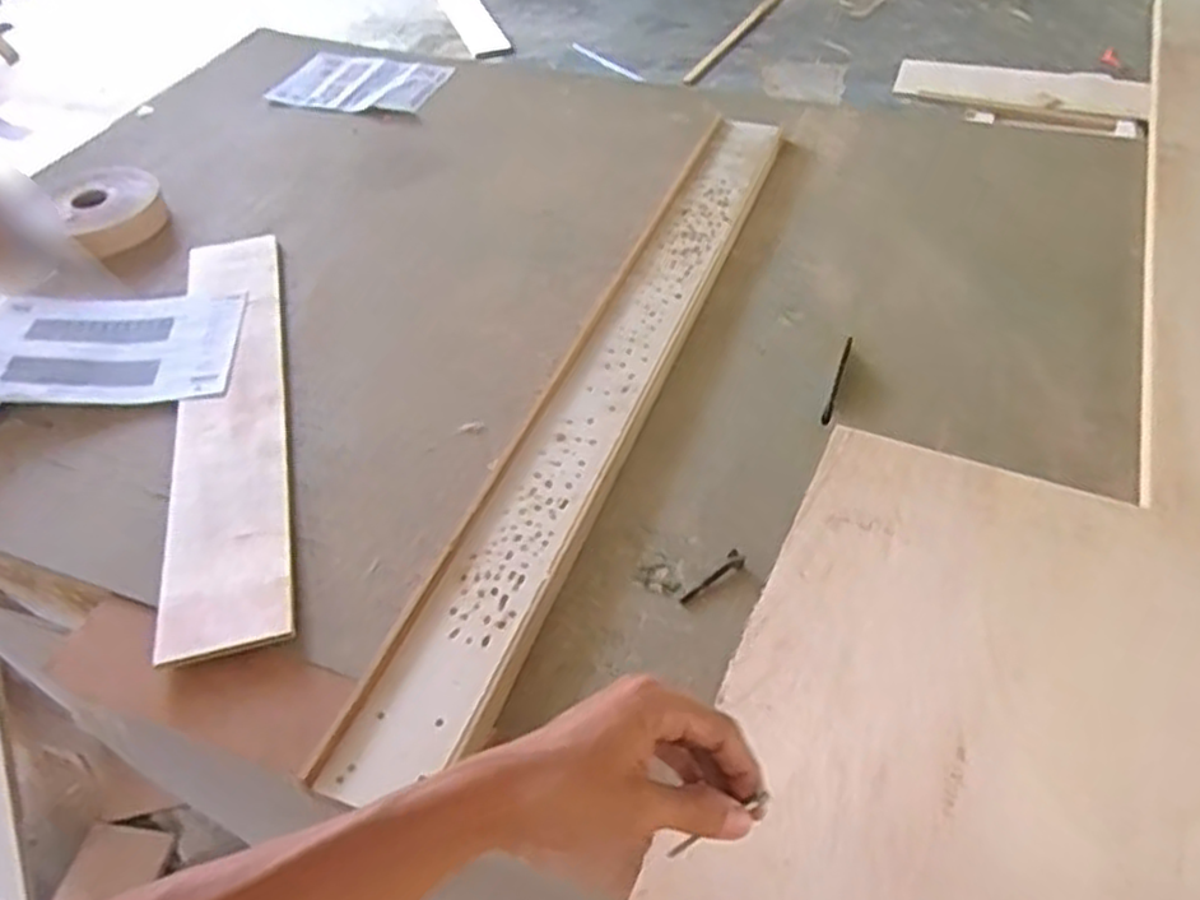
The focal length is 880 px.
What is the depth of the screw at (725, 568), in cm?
81.7
